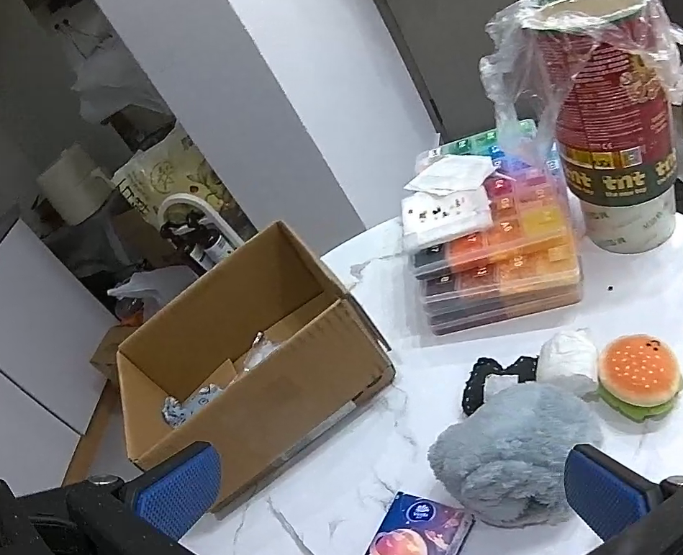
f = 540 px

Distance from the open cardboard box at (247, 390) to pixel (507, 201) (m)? Just about 0.253 meters.
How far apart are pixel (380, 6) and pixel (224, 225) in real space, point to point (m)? roughly 1.025 meters
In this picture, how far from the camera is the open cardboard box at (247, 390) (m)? About 0.364 meters.
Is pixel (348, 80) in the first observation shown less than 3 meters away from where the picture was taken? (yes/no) yes
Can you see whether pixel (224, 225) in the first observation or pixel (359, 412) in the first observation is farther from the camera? Pixel (224, 225) in the first observation lies farther out.
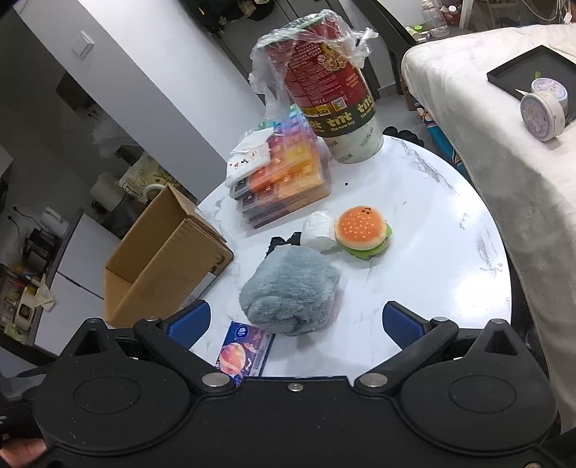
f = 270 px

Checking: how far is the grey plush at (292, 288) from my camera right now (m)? The camera is 0.213 meters from the grey plush at (292, 288).
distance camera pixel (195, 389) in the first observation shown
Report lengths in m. 0.527 meters or so.
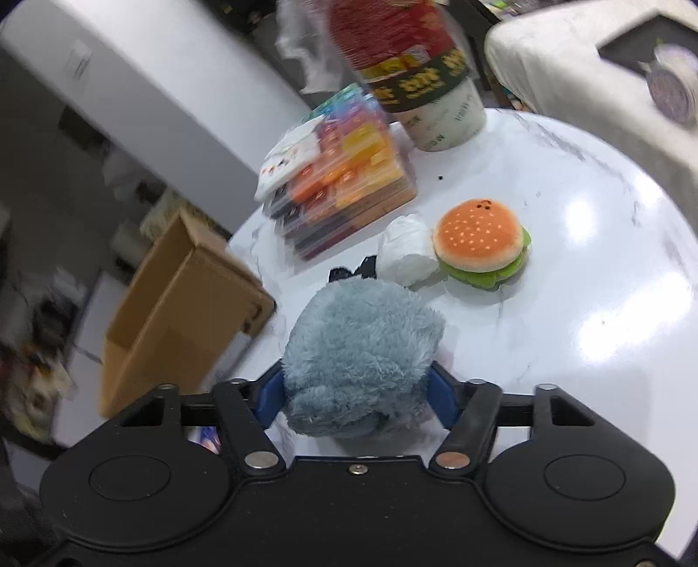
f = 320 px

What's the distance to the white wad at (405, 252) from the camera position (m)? Around 0.190 meters.
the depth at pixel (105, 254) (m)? Pixel (105, 254) sits about 1.811 meters away.
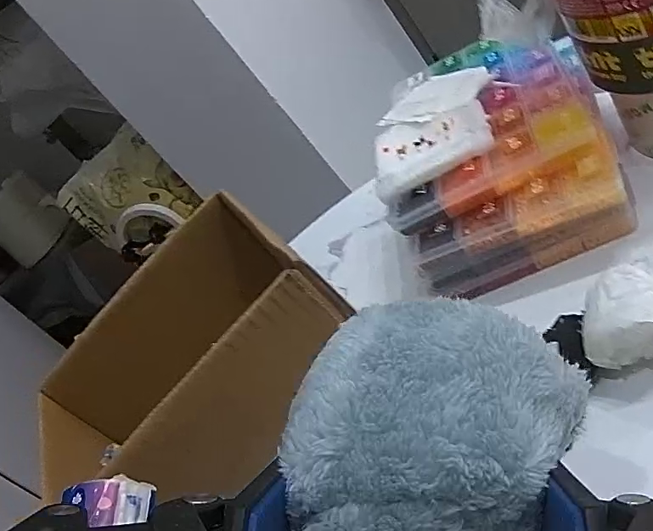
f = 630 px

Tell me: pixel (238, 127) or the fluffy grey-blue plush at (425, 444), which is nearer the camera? The fluffy grey-blue plush at (425, 444) is closer to the camera.
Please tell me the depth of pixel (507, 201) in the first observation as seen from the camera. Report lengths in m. Close to 0.424 meters.
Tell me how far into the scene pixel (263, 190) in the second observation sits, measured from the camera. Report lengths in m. I'd say 0.361 meters.
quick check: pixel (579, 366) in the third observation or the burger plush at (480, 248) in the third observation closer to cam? That would be pixel (579, 366) in the third observation.
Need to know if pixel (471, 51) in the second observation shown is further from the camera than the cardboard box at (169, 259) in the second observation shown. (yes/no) yes
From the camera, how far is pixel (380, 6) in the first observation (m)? 1.700 meters.
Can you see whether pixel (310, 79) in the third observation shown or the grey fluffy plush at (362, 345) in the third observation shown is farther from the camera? That would be pixel (310, 79) in the third observation shown.
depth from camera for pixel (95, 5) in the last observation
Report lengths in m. 0.912 meters, roughly.
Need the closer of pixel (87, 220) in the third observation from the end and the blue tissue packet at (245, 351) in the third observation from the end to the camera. The blue tissue packet at (245, 351) in the third observation from the end is closer to the camera.
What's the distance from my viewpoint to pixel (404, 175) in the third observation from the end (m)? Approximately 0.309 meters.
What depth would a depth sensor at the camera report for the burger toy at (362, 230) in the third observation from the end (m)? Close to 0.257 meters.
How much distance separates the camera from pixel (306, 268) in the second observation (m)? The camera is 0.224 meters from pixel (306, 268) in the second observation.
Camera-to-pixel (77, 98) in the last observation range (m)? Maybe 1.266 meters.
